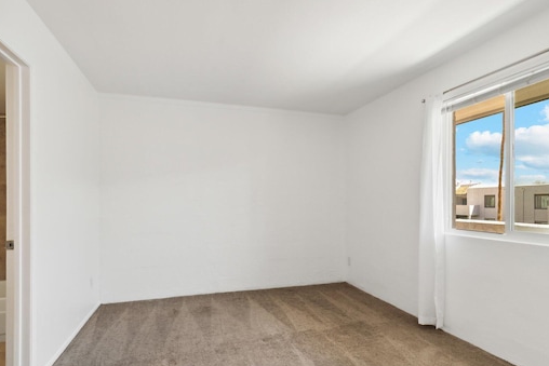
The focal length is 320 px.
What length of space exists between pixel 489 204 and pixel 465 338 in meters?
1.24

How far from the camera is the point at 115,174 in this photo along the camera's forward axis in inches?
168

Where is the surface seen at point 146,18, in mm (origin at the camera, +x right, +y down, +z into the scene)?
(-934, -1206, 2503)

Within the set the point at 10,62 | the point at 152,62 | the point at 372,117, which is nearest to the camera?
the point at 10,62

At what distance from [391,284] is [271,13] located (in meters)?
3.22

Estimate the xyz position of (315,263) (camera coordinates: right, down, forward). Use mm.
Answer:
(636, 1255, 4919)

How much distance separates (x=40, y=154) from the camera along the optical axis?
2.47 metres

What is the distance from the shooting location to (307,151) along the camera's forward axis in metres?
5.00

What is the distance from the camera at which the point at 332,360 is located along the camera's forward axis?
2531 mm

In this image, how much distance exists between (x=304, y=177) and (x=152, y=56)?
265cm

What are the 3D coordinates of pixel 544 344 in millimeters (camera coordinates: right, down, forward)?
(1922, 1156, 2142)

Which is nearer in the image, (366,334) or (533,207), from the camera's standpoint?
(533,207)

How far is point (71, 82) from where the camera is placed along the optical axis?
323 centimetres

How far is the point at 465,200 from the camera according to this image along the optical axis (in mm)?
3038

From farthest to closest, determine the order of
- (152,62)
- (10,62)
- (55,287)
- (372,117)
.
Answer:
(372,117) > (152,62) > (55,287) > (10,62)

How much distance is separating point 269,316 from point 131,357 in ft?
4.61

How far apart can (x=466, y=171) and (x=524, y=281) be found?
1.15 metres

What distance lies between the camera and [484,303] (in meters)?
2.62

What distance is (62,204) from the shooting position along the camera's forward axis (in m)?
2.87

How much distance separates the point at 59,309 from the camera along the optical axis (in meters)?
2.79

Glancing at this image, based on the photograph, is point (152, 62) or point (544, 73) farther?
point (152, 62)

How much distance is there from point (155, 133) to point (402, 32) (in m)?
3.23

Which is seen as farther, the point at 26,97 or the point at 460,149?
the point at 460,149
